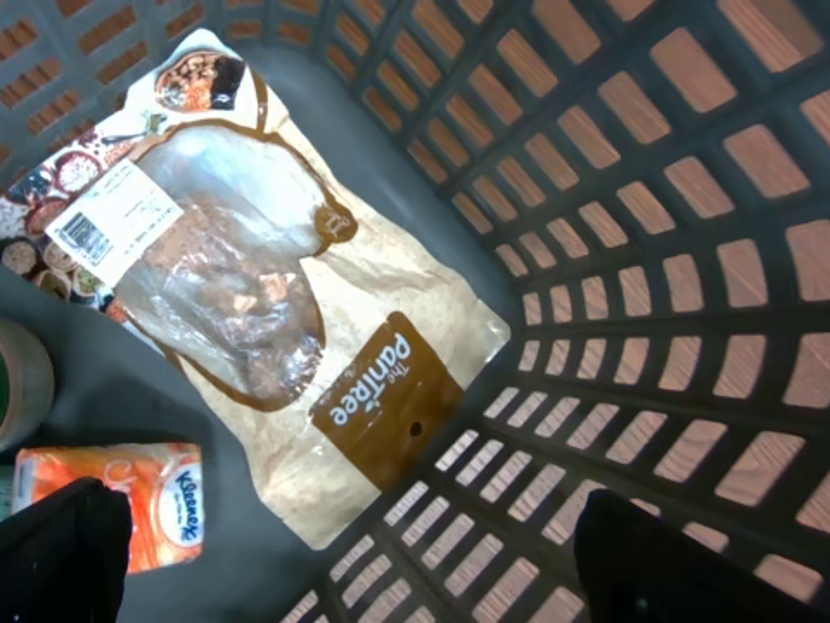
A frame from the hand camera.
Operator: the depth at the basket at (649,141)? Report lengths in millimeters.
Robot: 185
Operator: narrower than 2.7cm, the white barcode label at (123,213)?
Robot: No.
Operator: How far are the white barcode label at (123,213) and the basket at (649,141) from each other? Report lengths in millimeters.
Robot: 212
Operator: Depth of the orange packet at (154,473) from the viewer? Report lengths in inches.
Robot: 9.7
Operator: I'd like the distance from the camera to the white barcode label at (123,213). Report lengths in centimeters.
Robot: 25.2
